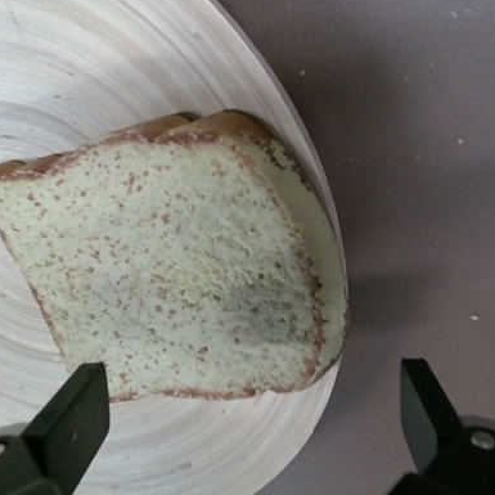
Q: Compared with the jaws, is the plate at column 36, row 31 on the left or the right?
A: left
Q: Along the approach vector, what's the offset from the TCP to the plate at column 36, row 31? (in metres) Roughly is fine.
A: 0.04
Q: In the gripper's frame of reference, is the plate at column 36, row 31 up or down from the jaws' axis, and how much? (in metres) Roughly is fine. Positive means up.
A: 0.12
